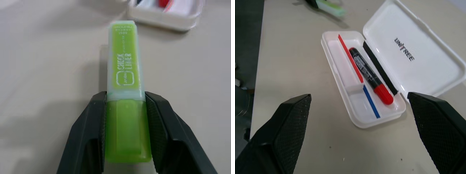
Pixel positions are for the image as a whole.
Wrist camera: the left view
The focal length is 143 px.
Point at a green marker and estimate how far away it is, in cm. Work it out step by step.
Position in the image: (124, 68)
Endpoints: (107, 91), (144, 91)
Size in the image = 144 - 107 = 37 px
Real size ≈ 2.4 cm
Distance = focal length × real size / size in the image = 143 × 2.4 / 37 = 9.3 cm
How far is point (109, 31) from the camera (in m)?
0.126
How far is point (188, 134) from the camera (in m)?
0.061
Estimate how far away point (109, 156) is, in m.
0.075
